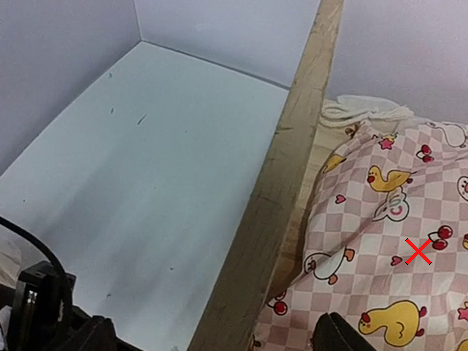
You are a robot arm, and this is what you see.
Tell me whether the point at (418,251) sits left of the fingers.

no

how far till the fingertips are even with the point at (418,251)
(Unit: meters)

0.101 meters

